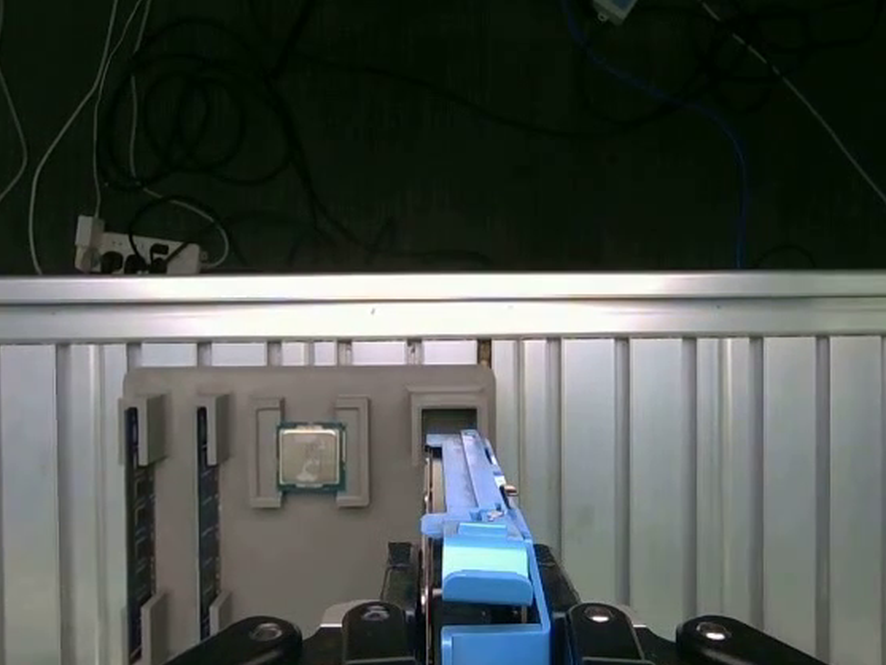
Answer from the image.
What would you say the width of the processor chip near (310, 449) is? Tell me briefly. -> The real-world width of the processor chip near (310, 449) is close to 3.4 centimetres.
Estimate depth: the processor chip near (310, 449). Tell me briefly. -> The z-distance from the camera to the processor chip near (310, 449) is 33.4 centimetres.
